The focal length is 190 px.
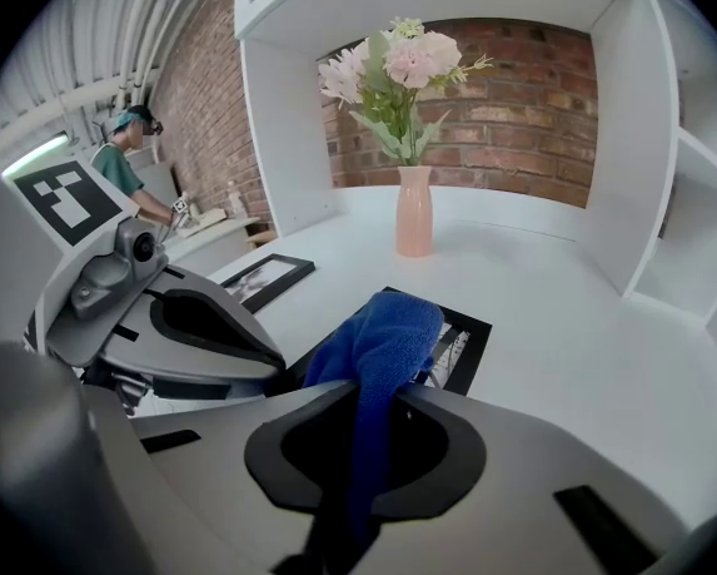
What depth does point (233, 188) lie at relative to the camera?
887mm

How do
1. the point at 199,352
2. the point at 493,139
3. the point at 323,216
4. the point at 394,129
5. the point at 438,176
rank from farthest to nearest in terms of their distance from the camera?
the point at 323,216 > the point at 438,176 > the point at 493,139 > the point at 394,129 > the point at 199,352

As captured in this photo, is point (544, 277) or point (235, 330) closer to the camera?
point (235, 330)

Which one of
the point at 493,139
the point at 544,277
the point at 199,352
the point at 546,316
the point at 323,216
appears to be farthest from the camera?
the point at 323,216

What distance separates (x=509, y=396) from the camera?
97 mm

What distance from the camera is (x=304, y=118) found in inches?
15.62

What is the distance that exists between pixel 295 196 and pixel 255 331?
445mm

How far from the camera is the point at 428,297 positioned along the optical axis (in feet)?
0.656

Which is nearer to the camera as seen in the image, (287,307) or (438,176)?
(287,307)

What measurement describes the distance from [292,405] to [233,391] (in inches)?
2.02

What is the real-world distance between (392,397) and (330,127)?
735 mm

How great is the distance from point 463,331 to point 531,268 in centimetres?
19.5

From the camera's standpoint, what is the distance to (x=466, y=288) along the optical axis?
203mm

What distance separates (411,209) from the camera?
246 millimetres

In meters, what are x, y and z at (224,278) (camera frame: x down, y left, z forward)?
(-0.016, 0.250, 0.316)

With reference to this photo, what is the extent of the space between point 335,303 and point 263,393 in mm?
122

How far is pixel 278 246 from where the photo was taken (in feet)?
1.360

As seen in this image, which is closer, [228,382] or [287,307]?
[228,382]

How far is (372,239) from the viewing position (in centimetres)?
36.5

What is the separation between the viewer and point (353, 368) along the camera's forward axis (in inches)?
4.32

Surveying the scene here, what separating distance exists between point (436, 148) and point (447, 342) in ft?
1.702

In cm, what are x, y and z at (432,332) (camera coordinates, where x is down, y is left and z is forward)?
(2.7, -4.4, 10.7)

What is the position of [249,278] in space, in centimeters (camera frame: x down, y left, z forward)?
(-1.4, 17.1, 27.7)
